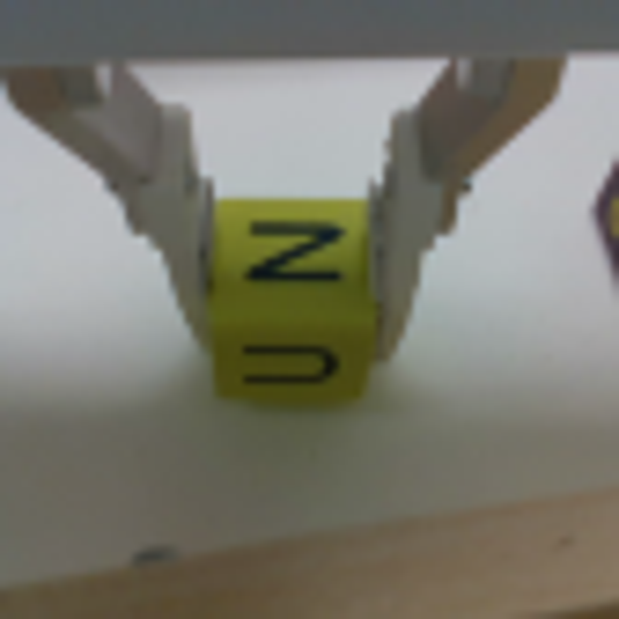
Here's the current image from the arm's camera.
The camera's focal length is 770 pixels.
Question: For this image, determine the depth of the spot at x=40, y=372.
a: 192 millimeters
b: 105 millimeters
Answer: a

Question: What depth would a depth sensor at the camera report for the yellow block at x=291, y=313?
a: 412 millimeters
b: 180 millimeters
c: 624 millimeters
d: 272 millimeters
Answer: b

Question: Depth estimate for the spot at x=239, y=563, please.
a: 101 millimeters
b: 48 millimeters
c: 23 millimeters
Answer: a

